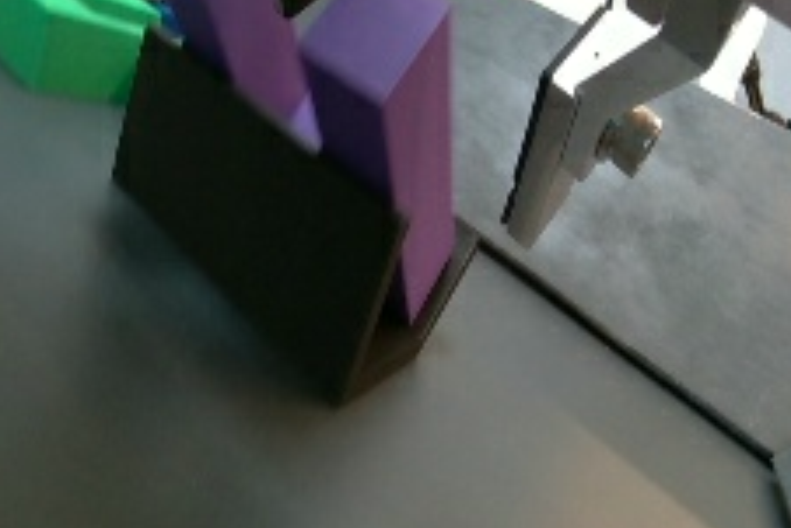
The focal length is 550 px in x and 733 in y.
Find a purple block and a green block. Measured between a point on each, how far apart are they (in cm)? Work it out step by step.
Purple block: at (376, 61), depth ≈ 14.0 cm
Green block: at (54, 40), depth ≈ 24.6 cm
Offset across the image ≈ 14.7 cm
Depth offset = 24.6 - 14.0 = 10.6 cm
Straight-line distance = √(offset across the image² + depth offset²) = √(14.7² + 10.6²) = 18.1 cm
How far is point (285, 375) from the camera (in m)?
0.167
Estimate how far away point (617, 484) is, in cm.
20.8
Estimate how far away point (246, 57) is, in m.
0.191
